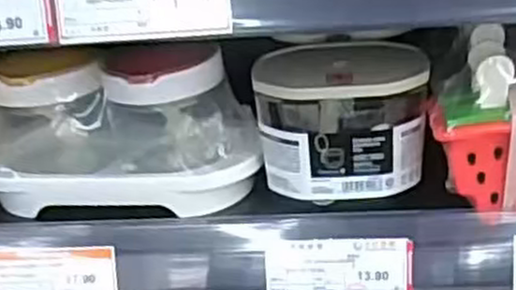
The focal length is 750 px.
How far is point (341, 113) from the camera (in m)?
0.478
